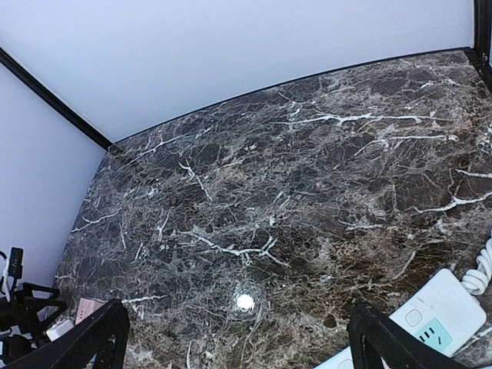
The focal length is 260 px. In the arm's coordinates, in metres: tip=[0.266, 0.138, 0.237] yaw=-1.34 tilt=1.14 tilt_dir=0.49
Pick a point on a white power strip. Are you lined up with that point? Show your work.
White power strip: pixel (443, 315)
Spot straight below the gripper: (338, 333)
Error right in the picture ≈ 0.117 m
Error up in the picture ≈ -0.008 m, after correcting for the viewing angle (in raw pixels, the point is above the landing spot)
Picture right, in the arm's axes = (cos(yaw), sin(yaw)) = (cos(-1.34), sin(-1.34)) = (0.229, -0.973)
Picture up, in the arm's axes = (-sin(yaw), cos(yaw)) = (0.973, 0.229)
Move = error right * picture right + error up * picture up = 0.117 * (0.229, -0.973) + (-0.008) * (0.973, 0.229) = (0.019, -0.116) m
Goal = tip + move = (0.266, 0.138) + (0.019, -0.116) = (0.285, 0.022) m
Distance to move = sqrt(0.019^2 + (-0.116)^2) = 0.118 m
Lined up (within 0.02 m)? 0.118 >= 0.02, so no
